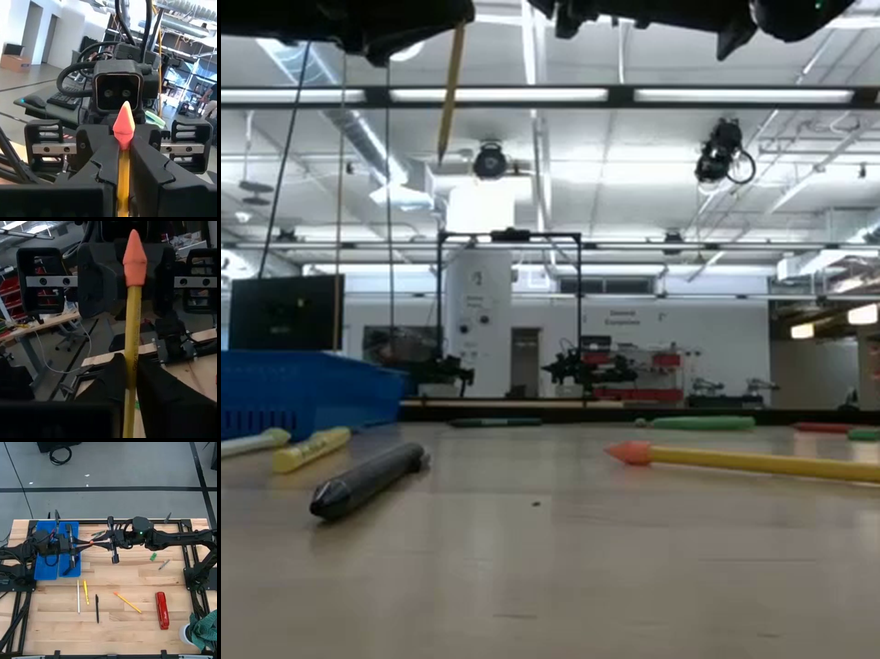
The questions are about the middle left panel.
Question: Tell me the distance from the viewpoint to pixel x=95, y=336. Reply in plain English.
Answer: Somewhere near 3.52 metres.

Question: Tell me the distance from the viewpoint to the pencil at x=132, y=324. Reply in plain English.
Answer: Somewhere near 0.09 metres.

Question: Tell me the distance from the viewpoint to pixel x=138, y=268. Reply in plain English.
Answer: Somewhere near 0.09 metres.

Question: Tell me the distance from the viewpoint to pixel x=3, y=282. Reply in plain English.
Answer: Somewhere near 4.32 metres.

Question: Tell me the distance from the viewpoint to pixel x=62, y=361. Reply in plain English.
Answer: Somewhere near 3.08 metres.

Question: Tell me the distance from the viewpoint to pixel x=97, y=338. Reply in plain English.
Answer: Somewhere near 3.39 metres.

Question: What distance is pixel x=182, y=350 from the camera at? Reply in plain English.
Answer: The camera is 0.65 metres from pixel x=182, y=350.

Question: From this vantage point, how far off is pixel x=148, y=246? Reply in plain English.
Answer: About 0.15 metres.

